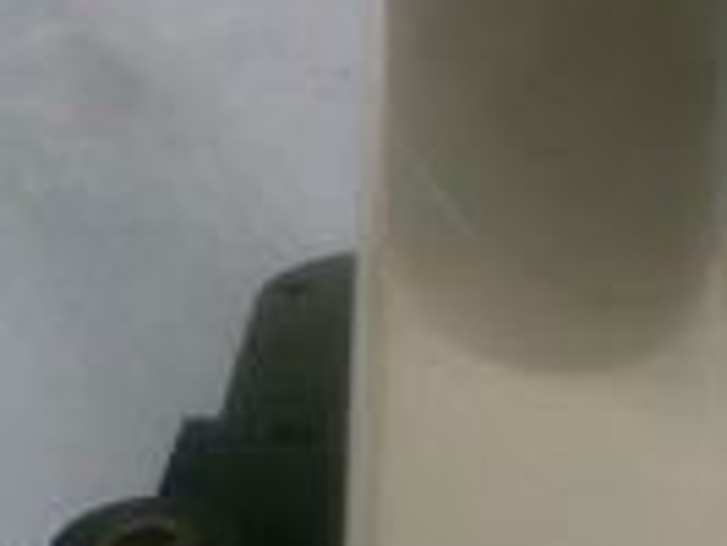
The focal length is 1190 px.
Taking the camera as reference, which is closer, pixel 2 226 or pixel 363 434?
pixel 363 434

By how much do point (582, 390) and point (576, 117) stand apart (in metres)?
0.021

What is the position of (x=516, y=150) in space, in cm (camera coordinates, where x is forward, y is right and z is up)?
(7.5, 1.0, 0.8)

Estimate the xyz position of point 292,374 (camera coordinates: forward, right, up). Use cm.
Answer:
(9.1, -0.5, -0.8)

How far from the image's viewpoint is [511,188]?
7.8 centimetres

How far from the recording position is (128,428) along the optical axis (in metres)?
0.230

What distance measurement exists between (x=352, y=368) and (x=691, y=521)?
0.026 meters

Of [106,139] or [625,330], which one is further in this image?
[106,139]

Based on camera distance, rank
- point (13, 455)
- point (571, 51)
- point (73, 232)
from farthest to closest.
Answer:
point (73, 232), point (13, 455), point (571, 51)

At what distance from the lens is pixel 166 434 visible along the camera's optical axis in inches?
8.98

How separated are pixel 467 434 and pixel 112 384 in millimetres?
164

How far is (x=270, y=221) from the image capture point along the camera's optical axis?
0.252 m

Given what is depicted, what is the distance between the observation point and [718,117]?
0.073 meters

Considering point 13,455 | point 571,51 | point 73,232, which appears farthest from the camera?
point 73,232

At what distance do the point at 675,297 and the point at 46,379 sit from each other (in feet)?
0.574

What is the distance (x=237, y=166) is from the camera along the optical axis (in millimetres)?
261

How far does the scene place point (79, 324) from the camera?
0.801 feet

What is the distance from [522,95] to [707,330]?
0.026 metres

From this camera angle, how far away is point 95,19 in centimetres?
29.0

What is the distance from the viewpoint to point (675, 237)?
81 mm

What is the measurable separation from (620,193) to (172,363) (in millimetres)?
170

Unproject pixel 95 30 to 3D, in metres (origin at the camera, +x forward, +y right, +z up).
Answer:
(0.289, -0.063, 0.058)

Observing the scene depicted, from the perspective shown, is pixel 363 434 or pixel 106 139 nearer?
pixel 363 434
